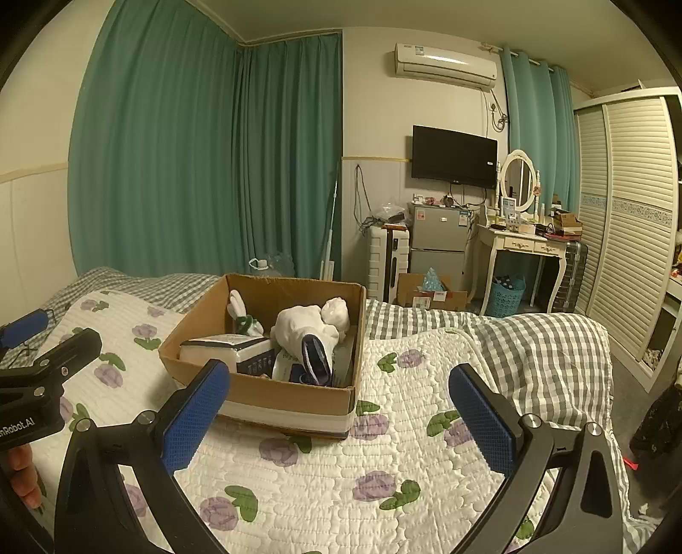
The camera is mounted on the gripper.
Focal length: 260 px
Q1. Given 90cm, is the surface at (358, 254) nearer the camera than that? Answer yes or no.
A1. No

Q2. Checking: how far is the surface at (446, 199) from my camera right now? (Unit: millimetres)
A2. 1749

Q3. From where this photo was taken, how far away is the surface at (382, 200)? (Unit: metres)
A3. 2.005

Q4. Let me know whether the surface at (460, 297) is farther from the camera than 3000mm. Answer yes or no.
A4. No

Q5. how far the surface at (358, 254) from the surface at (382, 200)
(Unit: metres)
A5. 0.491

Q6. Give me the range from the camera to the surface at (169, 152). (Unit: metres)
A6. 1.162

